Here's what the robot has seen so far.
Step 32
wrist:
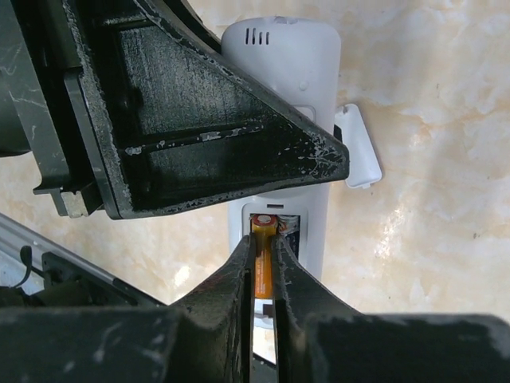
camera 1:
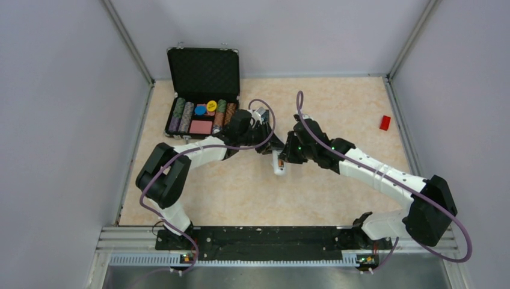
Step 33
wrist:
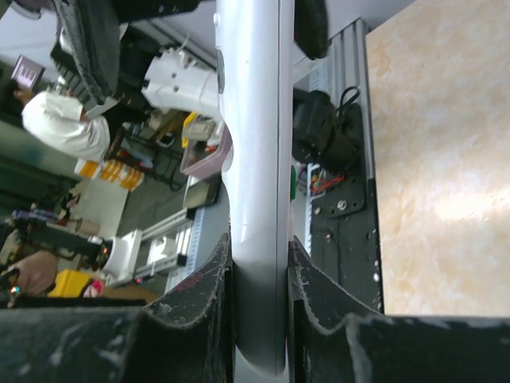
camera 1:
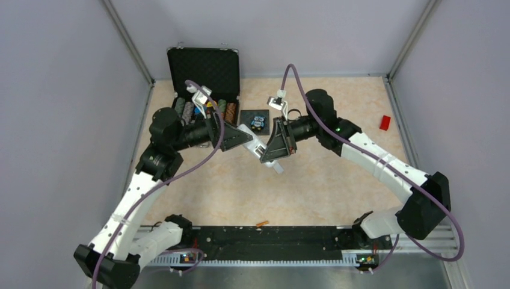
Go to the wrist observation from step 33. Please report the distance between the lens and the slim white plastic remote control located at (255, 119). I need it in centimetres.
9.4 centimeters.
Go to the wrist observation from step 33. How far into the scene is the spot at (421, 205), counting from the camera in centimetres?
42.3 centimeters.
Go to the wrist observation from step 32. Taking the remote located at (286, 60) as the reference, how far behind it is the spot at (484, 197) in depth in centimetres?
9.6 centimeters.
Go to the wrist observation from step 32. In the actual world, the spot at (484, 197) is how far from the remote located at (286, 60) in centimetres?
17.7 centimeters.
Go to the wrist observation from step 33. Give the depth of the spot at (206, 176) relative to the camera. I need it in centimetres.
88.7 centimeters.
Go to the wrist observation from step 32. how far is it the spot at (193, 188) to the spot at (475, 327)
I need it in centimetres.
10.5 centimeters.
